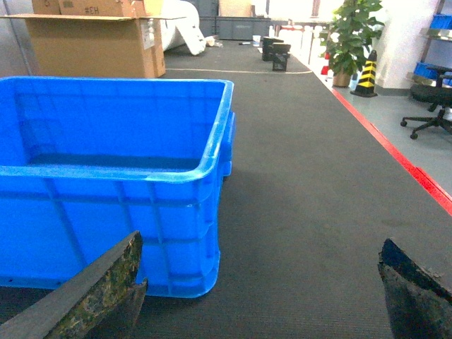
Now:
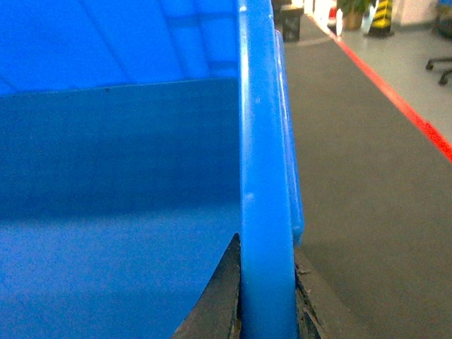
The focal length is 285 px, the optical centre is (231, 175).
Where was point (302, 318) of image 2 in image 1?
on the gripper
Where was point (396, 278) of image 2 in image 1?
[317, 194]
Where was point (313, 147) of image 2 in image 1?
[278, 129]
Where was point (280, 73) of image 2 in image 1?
moved
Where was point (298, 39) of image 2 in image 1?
[285, 70]
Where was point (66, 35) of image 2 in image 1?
out of view
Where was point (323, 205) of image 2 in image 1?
[276, 158]
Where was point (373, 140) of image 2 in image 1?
[325, 130]
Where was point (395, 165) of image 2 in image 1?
[337, 143]
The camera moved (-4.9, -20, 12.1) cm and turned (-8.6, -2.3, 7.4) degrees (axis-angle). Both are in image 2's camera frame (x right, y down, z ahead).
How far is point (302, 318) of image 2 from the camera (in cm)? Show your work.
Same point in image 1: it moves with the camera, so can't triangulate
Depth by eye ≈ 8.2 cm
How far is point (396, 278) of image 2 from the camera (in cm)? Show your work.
Same point in image 1: (317, 194)
Lens distortion: small
With the camera's turn undone = (317, 194) rotated by (8.6, 2.3, -7.4) degrees = (329, 139)
Shift in y = 139 - 278 = -139 px
Pixels from centre = 139 - 175 = -36 px
Depth = (focal length · move down - pixels from centre · move ahead) / shift = (285 · (-20) - (-36) · 12.1) / (-139) = (-5700 - (-435.6)) / (-139) = -5264.4 / (-139) = 37.9 cm
